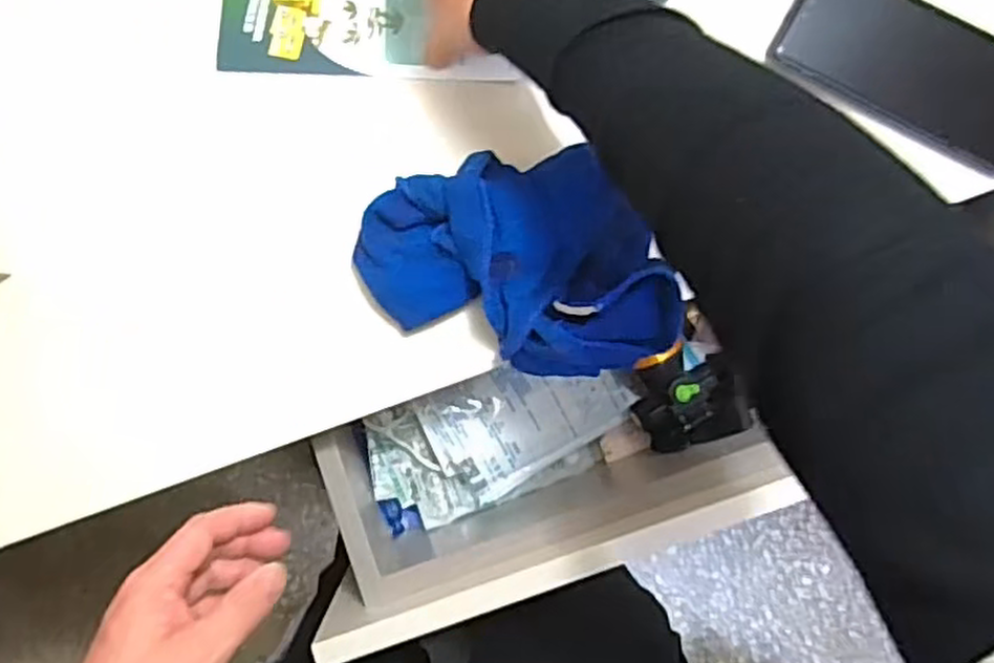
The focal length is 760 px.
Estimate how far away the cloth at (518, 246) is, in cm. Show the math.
Edges: (354, 271), (673, 271)
Actual size ≈ 19.3 cm
Size in pixels = 673 − 354 = 319 px
Distance from the camera = focal length × actual size / size in pixels = 760 × 19.3 / 319 = 46.0 cm
